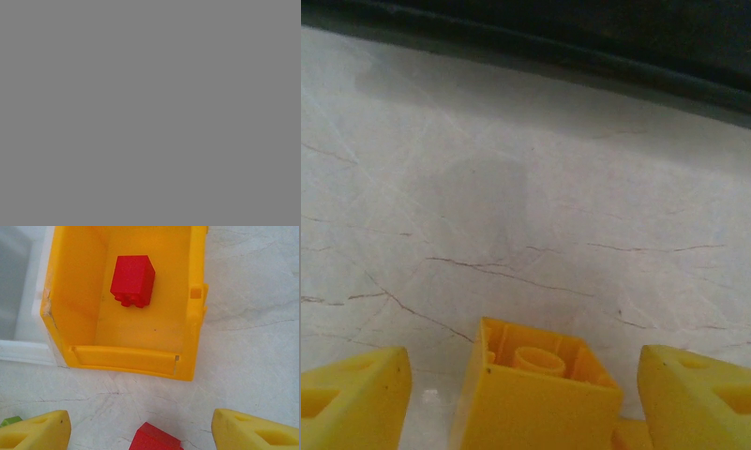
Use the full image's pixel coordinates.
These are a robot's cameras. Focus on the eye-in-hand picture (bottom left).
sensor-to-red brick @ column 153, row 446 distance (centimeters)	16.3
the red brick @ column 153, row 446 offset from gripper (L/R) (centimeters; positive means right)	1.2
